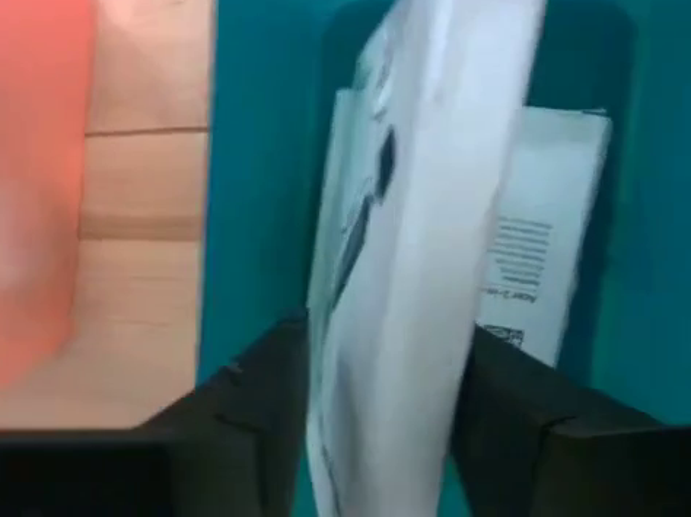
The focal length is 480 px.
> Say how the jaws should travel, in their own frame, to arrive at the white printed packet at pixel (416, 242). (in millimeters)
right: 3 mm / up: 30 mm / back: 21 mm
